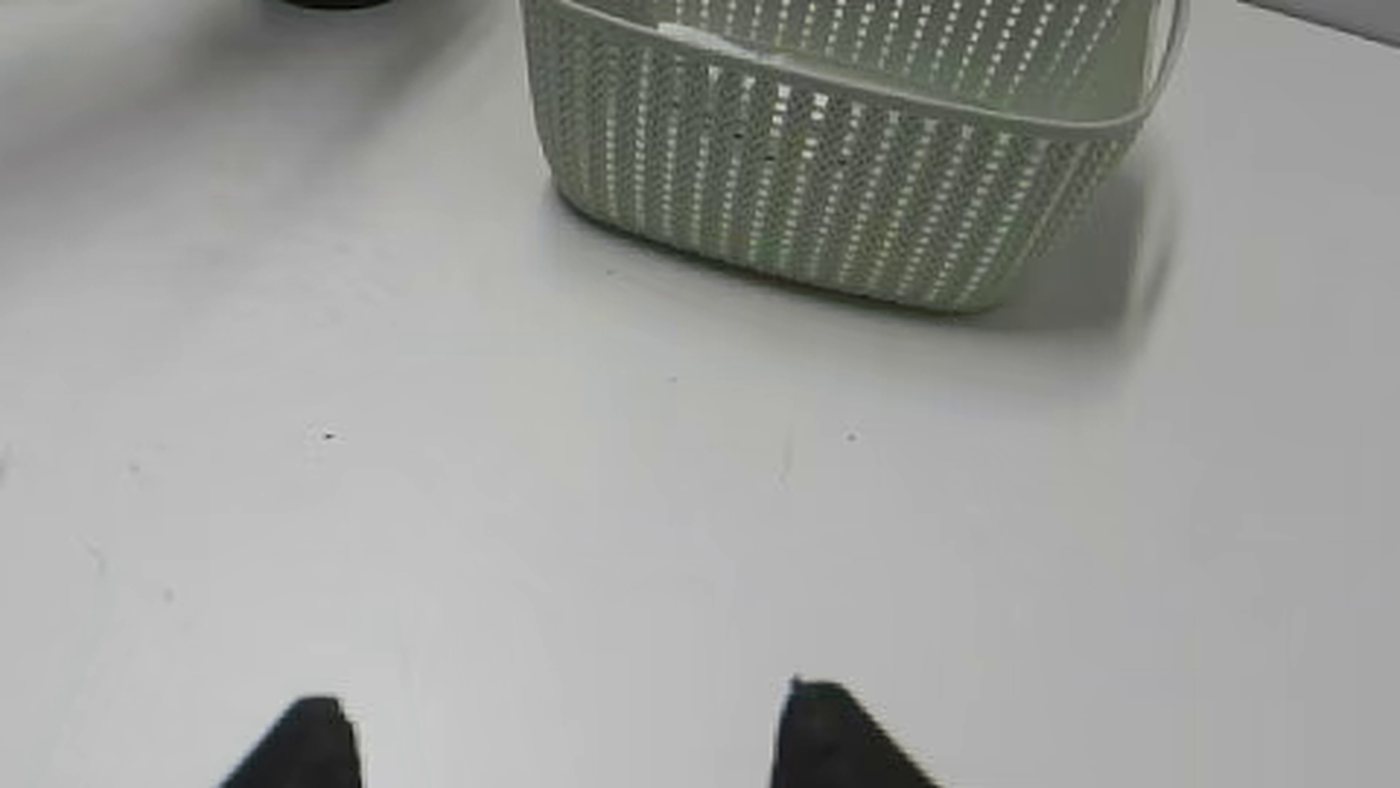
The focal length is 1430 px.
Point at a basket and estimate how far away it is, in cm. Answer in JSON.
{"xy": [876, 126], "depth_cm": 42.6}
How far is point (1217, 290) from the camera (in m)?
0.511
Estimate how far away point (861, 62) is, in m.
0.570
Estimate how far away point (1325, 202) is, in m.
0.547
